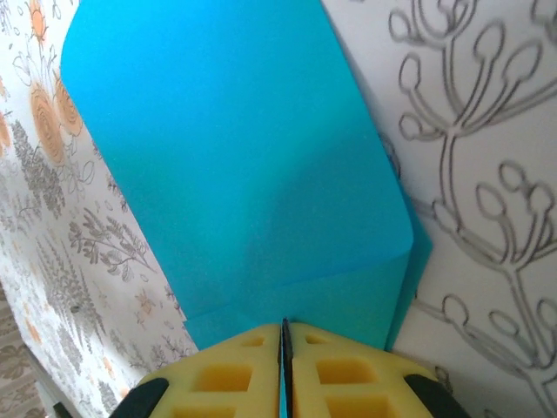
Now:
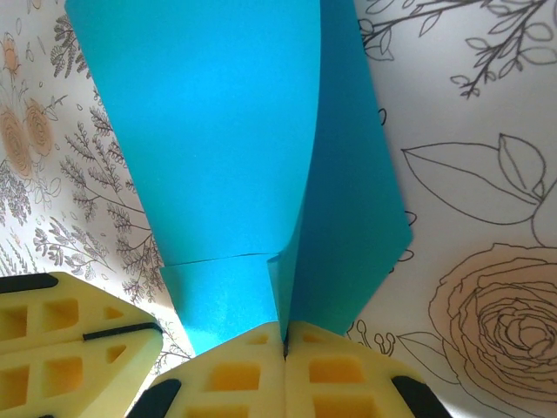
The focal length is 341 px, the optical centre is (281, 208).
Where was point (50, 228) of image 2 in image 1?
[85, 221]
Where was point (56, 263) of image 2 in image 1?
[91, 261]
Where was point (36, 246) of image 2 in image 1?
[72, 241]
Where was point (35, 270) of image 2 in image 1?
[71, 268]
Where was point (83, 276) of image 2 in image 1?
[120, 276]
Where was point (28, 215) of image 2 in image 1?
[62, 207]
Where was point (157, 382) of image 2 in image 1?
on the gripper
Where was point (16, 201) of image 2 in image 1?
[51, 192]
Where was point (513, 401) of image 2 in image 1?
out of view
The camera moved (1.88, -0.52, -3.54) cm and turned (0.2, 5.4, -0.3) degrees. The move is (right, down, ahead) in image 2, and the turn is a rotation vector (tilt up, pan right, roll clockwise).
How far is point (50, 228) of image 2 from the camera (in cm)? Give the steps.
Same point in image 1: (85, 221)
Lens distortion: small
With the camera's turn undone = (85, 221) rotated by (-0.2, -5.4, 0.3) degrees = (40, 222)
Disparity in x = 40 - 50 = -10 px
Pixels from centre = 40 - 281 = -241 px
Depth = (focal length · move right - pixels from centre · move ahead) / disparity = (341 · 1.88 - (-241) · (-3.54)) / (-10) = (641.08 - 853.14) / (-10) = -212.06 / (-10) = 21.2 cm
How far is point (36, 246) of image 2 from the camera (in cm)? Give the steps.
Same point in image 1: (72, 241)
Lens distortion: small
With the camera's turn undone = (72, 241) rotated by (-0.2, -5.4, 0.3) degrees = (25, 243)
Disparity in x = 25 - 36 = -11 px
Pixels from centre = 25 - 281 = -256 px
Depth = (focal length · move right - pixels from centre · move ahead) / disparity = (341 · 1.88 - (-256) · (-3.54)) / (-11) = (641.08 - 906.24) / (-11) = -265.16 / (-11) = 24.1 cm
